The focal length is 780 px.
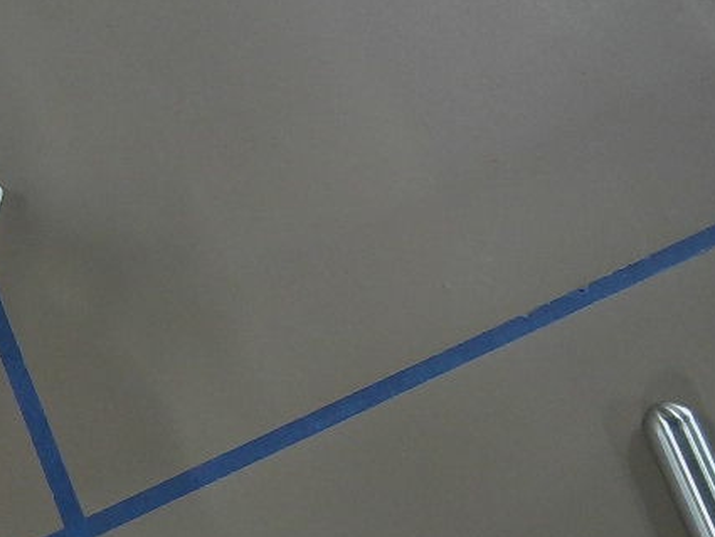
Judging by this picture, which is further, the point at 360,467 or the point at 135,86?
the point at 135,86

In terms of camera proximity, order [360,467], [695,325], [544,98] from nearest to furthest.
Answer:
[360,467], [695,325], [544,98]

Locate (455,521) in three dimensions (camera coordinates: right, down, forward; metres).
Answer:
(0.045, 0.116, 0.359)

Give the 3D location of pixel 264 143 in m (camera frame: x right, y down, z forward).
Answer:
(-0.047, -0.063, 0.399)

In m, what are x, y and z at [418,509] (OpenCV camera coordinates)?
(0.028, 0.111, 0.359)

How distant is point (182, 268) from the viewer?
38.1 cm

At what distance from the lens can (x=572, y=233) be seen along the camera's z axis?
0.396m

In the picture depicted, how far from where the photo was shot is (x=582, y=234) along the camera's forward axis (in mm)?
396

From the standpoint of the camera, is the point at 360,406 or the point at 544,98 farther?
the point at 544,98

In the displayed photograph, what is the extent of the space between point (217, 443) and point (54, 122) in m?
0.185

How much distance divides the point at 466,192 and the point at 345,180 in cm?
6.1

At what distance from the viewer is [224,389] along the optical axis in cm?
36.8

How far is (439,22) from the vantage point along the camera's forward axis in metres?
0.421

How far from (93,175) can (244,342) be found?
0.116 meters

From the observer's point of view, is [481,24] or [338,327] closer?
[338,327]

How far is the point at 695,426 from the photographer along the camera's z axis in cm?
36.9

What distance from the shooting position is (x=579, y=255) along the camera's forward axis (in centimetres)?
39.3

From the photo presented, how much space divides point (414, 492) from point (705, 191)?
0.210 meters

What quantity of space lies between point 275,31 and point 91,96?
102mm

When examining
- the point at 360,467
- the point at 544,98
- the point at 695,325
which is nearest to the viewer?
the point at 360,467

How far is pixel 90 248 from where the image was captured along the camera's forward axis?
1.250 ft

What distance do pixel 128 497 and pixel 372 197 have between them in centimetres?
18.6

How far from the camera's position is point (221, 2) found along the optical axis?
418 millimetres
